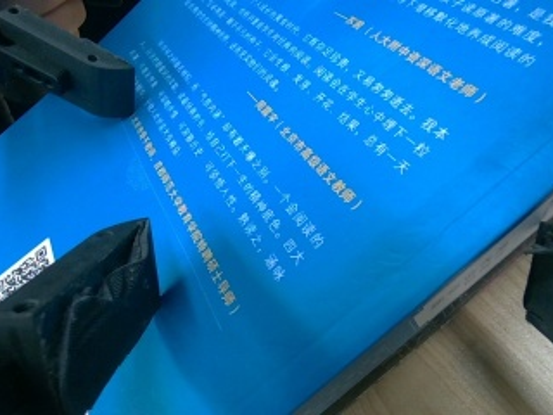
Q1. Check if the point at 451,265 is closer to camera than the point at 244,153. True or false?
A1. true

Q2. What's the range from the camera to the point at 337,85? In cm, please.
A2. 11.1

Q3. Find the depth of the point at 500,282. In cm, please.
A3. 14.9

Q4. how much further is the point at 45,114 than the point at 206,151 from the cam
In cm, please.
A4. 5.3

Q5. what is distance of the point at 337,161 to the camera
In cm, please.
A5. 9.9

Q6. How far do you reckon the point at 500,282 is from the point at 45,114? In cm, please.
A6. 21.1

